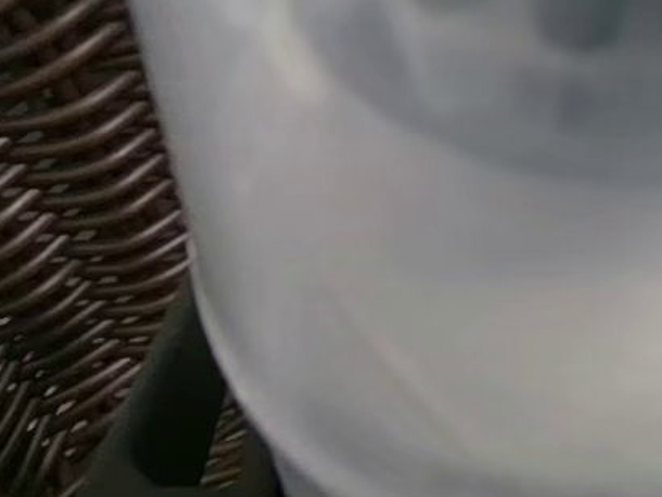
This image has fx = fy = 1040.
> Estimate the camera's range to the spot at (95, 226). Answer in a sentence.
In this image, the depth of the spot at (95, 226) is roughly 17.4 centimetres.
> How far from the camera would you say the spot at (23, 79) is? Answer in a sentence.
In this image, the depth of the spot at (23, 79) is roughly 14.9 centimetres.
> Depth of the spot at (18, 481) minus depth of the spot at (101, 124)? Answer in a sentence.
Taking the spot at (101, 124) as the reference, the spot at (18, 481) is farther away by 3.2 centimetres.
